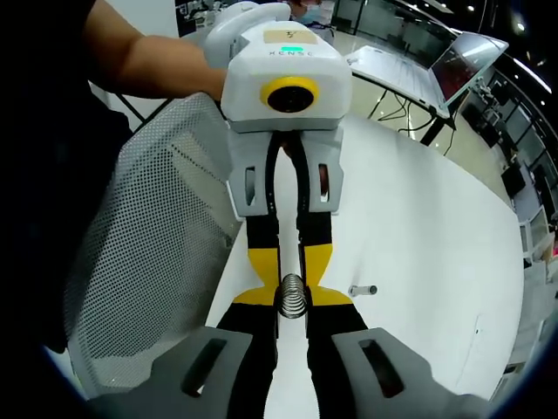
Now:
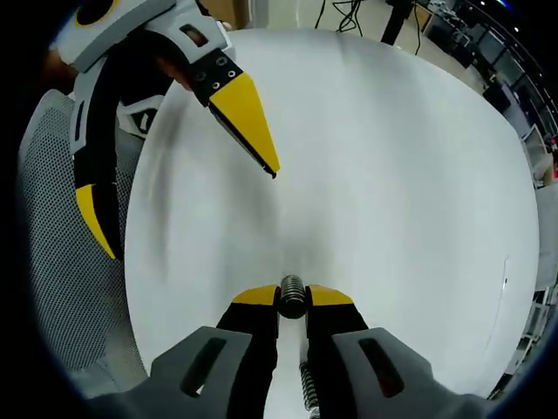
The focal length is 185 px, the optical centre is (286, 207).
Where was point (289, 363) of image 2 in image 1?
hidden
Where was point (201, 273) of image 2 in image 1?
hidden
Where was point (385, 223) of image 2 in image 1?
[401, 274]
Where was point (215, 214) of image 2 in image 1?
hidden
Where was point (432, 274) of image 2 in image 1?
[421, 308]
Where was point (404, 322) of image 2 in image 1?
[402, 333]
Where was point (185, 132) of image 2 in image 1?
hidden
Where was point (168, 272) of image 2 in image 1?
hidden
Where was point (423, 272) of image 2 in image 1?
[416, 305]
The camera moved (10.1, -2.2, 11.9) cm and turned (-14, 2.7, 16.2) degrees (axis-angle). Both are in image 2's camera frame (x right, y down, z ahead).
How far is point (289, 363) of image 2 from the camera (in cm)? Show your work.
Same point in image 1: hidden, so can't triangulate
Depth ~ 11.6 cm
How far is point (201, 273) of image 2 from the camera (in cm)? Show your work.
Same point in image 1: hidden, so can't triangulate
Depth ~ 13.4 cm
